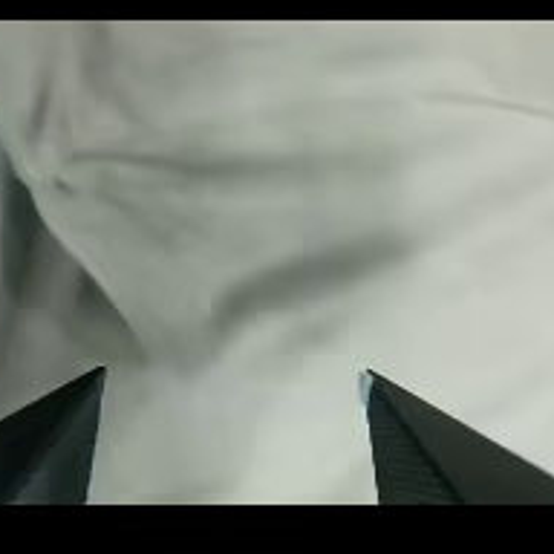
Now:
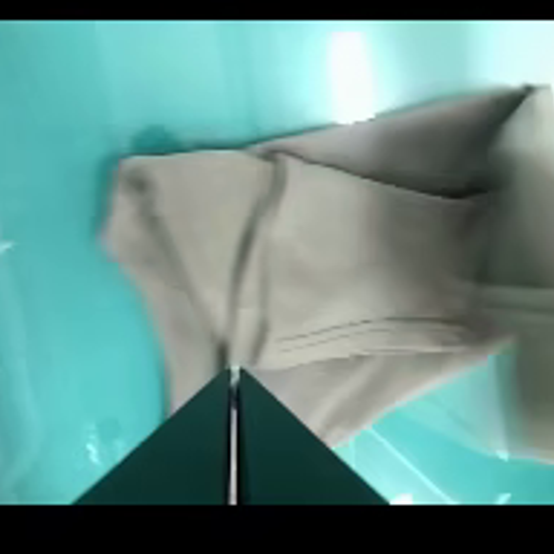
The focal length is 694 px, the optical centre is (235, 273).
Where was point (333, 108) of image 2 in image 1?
out of view
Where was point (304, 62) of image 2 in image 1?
out of view
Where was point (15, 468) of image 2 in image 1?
out of view
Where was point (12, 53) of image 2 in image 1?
out of view
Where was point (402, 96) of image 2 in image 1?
out of view
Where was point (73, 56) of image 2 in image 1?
out of view
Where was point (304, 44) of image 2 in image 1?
out of view
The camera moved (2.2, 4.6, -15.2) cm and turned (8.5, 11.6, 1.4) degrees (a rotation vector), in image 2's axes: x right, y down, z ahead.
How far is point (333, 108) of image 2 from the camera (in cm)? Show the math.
Same point in image 1: out of view, so can't triangulate
Depth ≈ 40.2 cm
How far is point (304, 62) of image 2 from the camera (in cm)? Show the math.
Same point in image 1: out of view, so can't triangulate
Depth ≈ 38.6 cm
